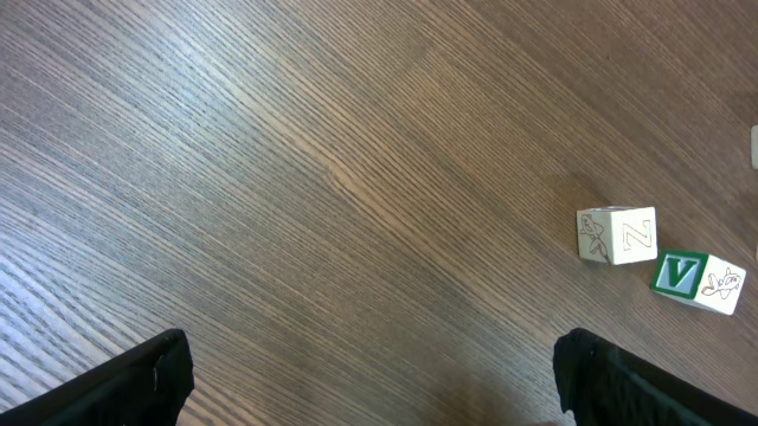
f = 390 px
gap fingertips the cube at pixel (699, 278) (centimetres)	22.9
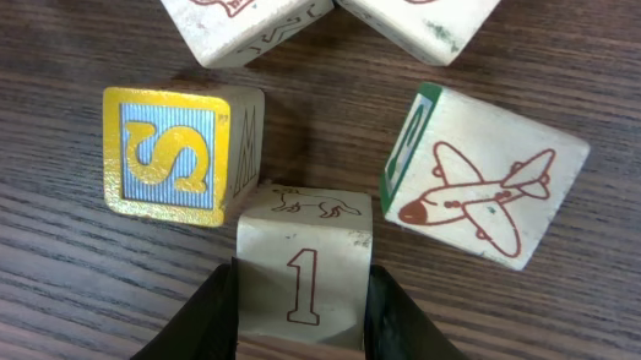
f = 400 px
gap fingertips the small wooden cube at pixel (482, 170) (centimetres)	4.9
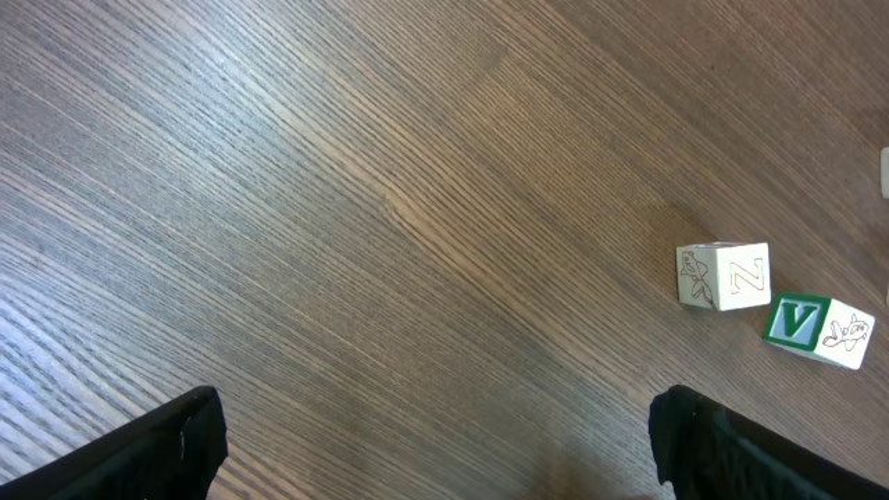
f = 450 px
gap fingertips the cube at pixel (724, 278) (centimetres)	17.8
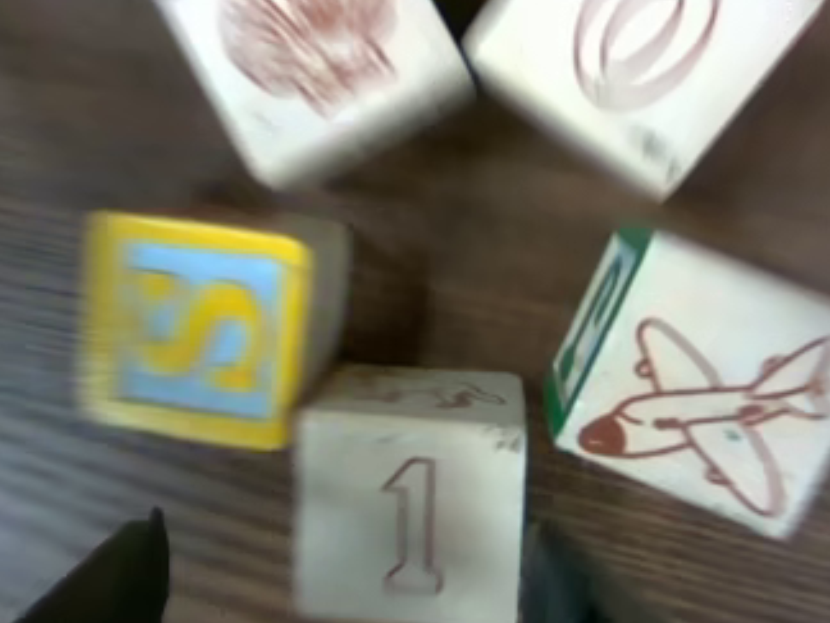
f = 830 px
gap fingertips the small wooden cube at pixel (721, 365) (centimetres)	5.0
